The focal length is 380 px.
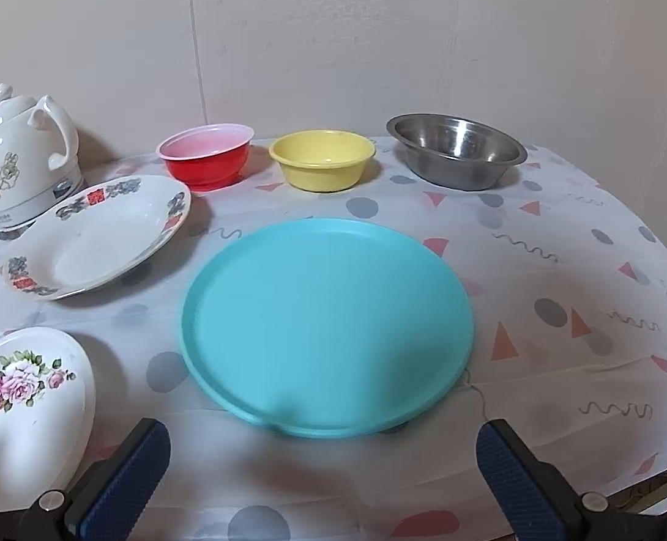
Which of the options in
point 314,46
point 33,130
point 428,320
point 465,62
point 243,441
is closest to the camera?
point 243,441

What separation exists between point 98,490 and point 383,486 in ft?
0.479

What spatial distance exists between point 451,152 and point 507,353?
1.088ft

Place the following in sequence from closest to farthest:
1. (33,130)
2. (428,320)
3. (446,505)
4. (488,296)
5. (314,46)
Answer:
(446,505)
(428,320)
(488,296)
(33,130)
(314,46)

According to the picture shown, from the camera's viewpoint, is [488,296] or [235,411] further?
[488,296]

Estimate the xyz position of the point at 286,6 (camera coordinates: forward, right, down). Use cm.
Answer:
(43.1, -6.3, -37.4)

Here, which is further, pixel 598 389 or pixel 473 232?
pixel 473 232

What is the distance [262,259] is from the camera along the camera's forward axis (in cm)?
30.2

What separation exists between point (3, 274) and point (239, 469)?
28.7 cm

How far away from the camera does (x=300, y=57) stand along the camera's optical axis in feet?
1.592

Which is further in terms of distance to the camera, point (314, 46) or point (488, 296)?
point (314, 46)

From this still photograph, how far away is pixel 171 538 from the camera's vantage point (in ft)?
0.451

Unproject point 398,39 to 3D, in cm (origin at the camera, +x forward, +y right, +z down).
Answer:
(49.0, 9.8, -35.4)

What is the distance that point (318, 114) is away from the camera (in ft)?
1.792

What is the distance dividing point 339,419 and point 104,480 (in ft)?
0.484

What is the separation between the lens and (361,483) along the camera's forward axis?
0.168 metres

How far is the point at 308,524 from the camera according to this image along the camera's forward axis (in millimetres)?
150

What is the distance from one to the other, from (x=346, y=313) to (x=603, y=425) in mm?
197

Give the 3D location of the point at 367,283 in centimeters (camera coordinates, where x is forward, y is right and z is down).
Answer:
(28.3, 2.6, 1.0)

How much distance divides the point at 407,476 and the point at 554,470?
0.119 meters

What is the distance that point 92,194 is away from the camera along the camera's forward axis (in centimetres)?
35.9

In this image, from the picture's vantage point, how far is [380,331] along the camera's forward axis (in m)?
0.246

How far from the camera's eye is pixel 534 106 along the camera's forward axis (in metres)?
0.587
